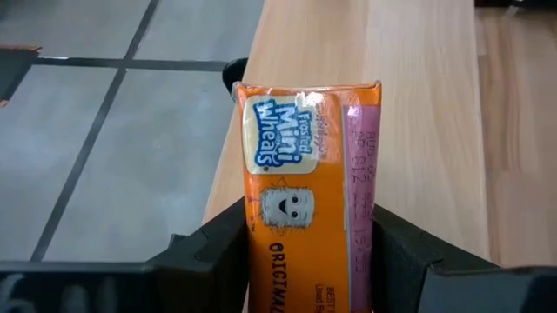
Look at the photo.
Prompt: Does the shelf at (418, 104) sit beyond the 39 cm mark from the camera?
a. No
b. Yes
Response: a

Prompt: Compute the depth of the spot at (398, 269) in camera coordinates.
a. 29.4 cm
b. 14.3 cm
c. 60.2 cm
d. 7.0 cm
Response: d

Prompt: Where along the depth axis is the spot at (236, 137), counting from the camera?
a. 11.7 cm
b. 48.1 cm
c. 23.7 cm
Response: c

